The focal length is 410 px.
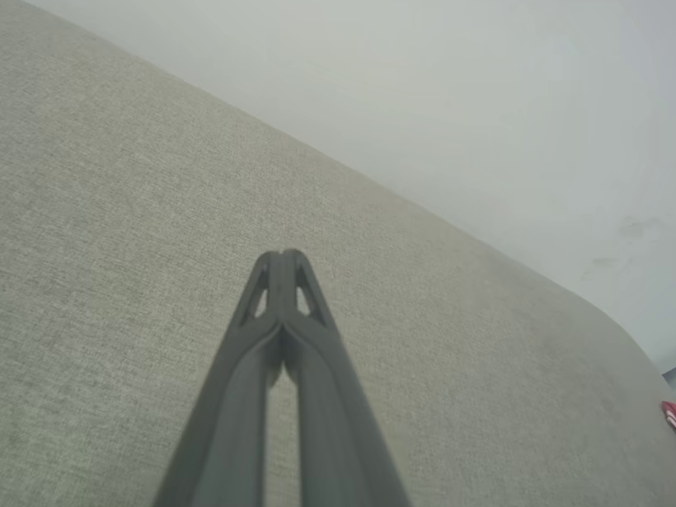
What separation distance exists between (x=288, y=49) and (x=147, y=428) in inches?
21.62

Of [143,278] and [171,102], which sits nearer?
[143,278]

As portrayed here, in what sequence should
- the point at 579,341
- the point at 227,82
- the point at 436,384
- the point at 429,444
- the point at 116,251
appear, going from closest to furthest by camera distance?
1. the point at 116,251
2. the point at 429,444
3. the point at 436,384
4. the point at 579,341
5. the point at 227,82

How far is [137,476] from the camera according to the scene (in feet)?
0.52

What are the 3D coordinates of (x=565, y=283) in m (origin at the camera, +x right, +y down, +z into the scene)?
(0.482, 0.062, 0.898)

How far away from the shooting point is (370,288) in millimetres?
321

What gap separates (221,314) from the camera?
0.23 metres

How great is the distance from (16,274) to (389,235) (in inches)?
11.92

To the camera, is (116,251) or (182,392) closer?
(182,392)

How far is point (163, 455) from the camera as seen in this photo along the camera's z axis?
6.61 inches

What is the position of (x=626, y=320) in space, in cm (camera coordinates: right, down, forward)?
(66.8, 15.4, 98.6)

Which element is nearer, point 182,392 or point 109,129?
point 182,392

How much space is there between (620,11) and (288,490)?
0.72m

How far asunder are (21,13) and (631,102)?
2.717 feet

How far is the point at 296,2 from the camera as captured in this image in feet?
1.75

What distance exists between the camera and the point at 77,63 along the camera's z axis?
318 millimetres

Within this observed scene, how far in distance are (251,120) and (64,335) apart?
0.32m

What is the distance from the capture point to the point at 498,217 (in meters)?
0.78

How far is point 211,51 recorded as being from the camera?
0.56 meters

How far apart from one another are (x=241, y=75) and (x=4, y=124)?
416 millimetres

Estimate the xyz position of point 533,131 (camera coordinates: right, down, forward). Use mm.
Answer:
(319, -201, 676)

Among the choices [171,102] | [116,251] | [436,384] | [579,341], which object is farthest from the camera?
[579,341]

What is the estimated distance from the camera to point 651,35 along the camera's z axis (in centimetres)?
59.2
